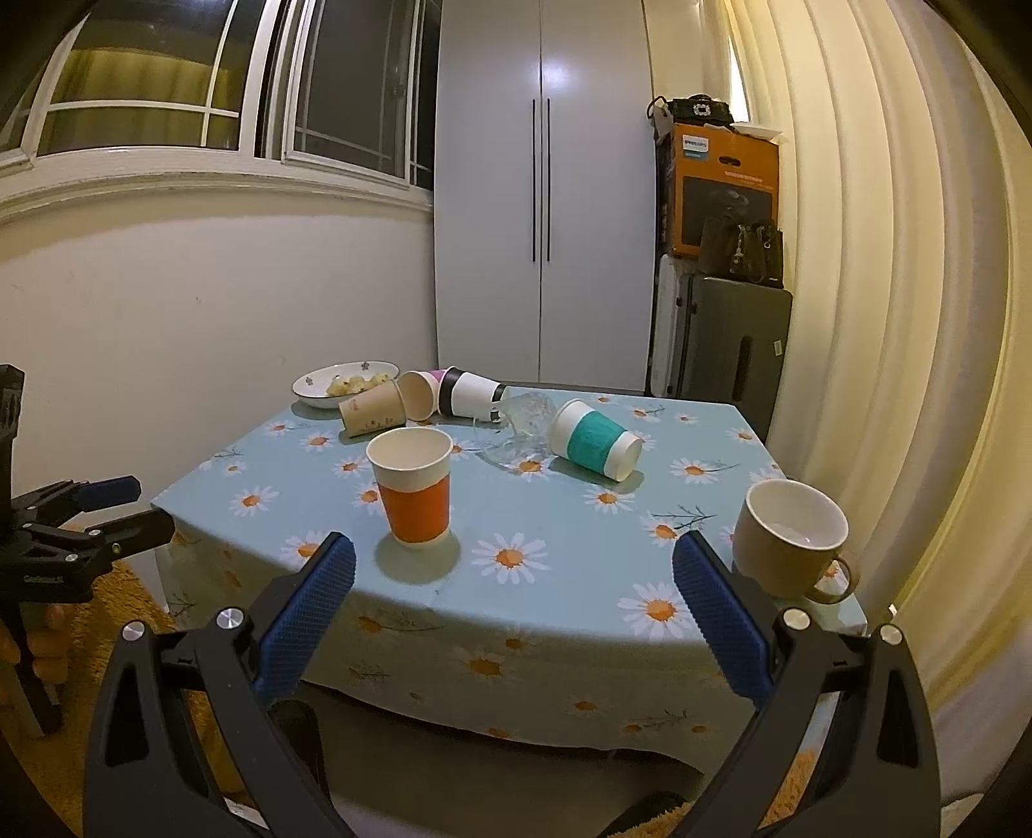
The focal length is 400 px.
**Question:** If the image were flipped vertically, which would be further left, the teal-banded cup at (x=595, y=441) or the pink cup at (x=423, y=394)?
**Answer:** The pink cup

**Question:** Which way would a fan aimed from the orange cup at (x=413, y=486) at the teal-banded cup at (x=595, y=441) push the air, left or right as seen by the camera?
**Answer:** Right

